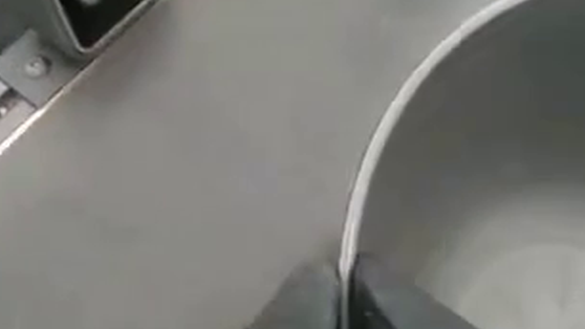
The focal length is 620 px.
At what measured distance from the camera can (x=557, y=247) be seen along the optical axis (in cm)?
15.3

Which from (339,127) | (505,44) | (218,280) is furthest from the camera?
(339,127)

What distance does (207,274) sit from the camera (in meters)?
0.174

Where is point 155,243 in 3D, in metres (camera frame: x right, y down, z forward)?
(-0.039, 0.023, 0.176)

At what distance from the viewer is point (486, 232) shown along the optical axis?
0.492 ft

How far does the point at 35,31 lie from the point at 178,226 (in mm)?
76

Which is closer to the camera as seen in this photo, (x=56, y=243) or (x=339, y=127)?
(x=56, y=243)

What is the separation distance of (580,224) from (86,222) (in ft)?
0.433

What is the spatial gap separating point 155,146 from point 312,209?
5.1 centimetres

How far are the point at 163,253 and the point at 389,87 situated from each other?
90mm

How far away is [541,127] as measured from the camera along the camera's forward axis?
145 mm

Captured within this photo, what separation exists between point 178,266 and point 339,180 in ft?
0.178

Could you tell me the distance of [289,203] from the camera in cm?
18.5

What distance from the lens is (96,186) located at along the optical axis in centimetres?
18.2

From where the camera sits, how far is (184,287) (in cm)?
17.2

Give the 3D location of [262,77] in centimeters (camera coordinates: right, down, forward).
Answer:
(-1.0, -2.8, 20.3)

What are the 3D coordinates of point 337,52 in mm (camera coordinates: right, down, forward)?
(15, -37, 209)

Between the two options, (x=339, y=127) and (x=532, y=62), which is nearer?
(x=532, y=62)

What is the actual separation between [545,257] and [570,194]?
1.7cm

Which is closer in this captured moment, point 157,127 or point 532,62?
point 532,62

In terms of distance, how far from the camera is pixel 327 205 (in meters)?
0.186

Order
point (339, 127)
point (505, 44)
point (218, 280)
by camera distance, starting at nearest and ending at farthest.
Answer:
point (505, 44), point (218, 280), point (339, 127)

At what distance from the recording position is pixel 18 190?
179 mm
